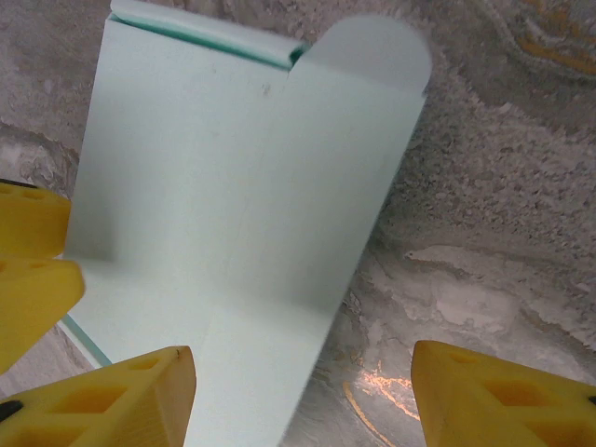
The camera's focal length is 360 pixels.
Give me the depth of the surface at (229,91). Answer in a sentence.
The surface at (229,91) is at a depth of 0.119 meters.
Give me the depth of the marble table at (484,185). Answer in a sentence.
The marble table at (484,185) is at a depth of 0.117 meters.
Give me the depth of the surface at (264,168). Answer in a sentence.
The surface at (264,168) is at a depth of 0.115 meters.
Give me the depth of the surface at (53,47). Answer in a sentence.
The surface at (53,47) is at a depth of 0.256 meters.
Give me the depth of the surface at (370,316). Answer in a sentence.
The surface at (370,316) is at a depth of 0.141 meters.
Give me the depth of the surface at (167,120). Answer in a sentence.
The surface at (167,120) is at a depth of 0.135 meters.
